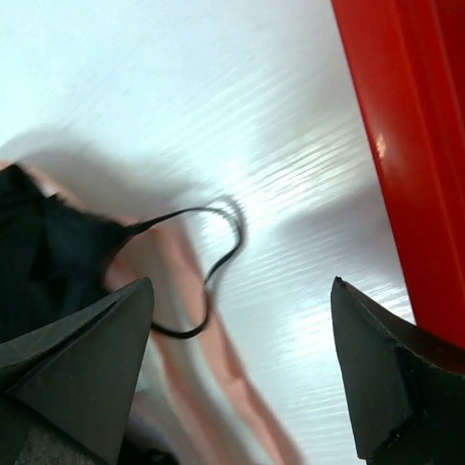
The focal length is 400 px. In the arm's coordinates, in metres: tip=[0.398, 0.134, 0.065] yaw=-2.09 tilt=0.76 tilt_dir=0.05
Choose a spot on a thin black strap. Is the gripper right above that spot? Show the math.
Thin black strap: at (229, 217)
Spot straight below the gripper: (294, 253)
Error right in the picture ≈ -0.035 m
Error up in the picture ≈ 0.016 m
Picture right, in the arm's axes = (cos(yaw), sin(yaw)) = (cos(-2.09), sin(-2.09)) = (-0.496, -0.868)
Picture up, in the arm's axes = (-sin(yaw), cos(yaw)) = (0.868, -0.496)
Move = error right * picture right + error up * picture up = -0.035 * (-0.496, -0.868) + 0.016 * (0.868, -0.496) = (0.031, 0.022) m
Goal = tip + move = (0.398, 0.134) + (0.031, 0.022) = (0.429, 0.156) m
Distance to move = sqrt(0.031^2 + 0.022^2) = 0.038 m
Lined up (within 0.02 m)? 0.038 >= 0.02, so no
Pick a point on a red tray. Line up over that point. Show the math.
Red tray: at (463, 80)
Spot straight below the gripper: (294, 253)
Error right in the picture ≈ 0.065 m
Error up in the picture ≈ 0.075 m
Picture right, in the arm's axes = (cos(yaw), sin(yaw)) = (cos(-2.09), sin(-2.09)) = (-0.496, -0.868)
Picture up, in the arm's axes = (-sin(yaw), cos(yaw)) = (0.868, -0.496)
Move = error right * picture right + error up * picture up = 0.065 * (-0.496, -0.868) + 0.075 * (0.868, -0.496) = (0.033, -0.094) m
Goal = tip + move = (0.398, 0.134) + (0.033, -0.094) = (0.431, 0.040) m
Distance to move = sqrt(0.033^2 + (-0.094)^2) = 0.100 m
Lined up before the move (within 0.02 m)? 0.100 >= 0.02, so no
